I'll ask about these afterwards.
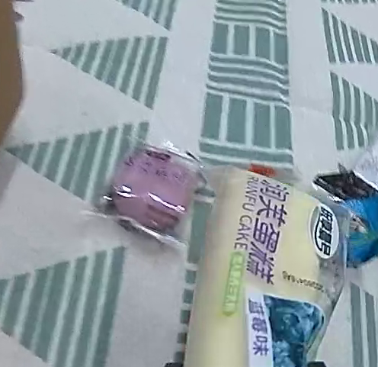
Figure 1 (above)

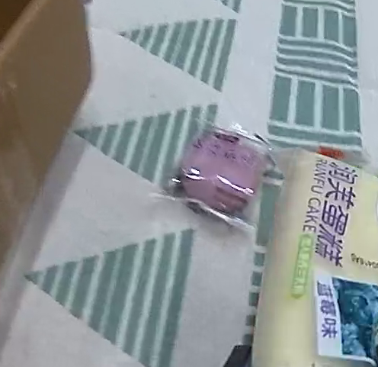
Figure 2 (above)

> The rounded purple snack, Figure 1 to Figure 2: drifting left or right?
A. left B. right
B
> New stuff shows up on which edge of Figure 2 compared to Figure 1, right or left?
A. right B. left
B
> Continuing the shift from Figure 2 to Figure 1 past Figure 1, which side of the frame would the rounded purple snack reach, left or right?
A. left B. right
A
